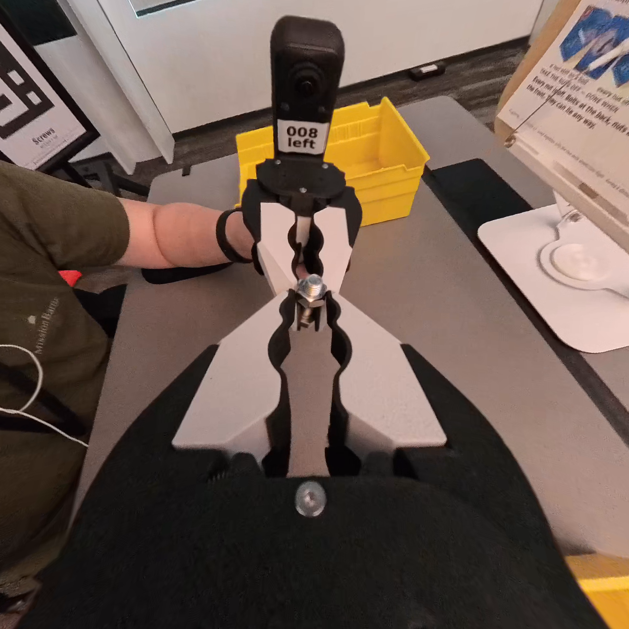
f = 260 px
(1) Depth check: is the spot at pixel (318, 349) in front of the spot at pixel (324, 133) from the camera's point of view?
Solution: no
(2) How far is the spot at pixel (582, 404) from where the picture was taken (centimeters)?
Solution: around 27.2 cm
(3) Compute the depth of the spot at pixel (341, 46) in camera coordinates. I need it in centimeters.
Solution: around 15.5 cm
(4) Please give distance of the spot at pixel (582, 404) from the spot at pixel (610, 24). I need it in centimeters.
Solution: around 34.1 cm
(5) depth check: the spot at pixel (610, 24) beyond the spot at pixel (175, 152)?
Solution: no
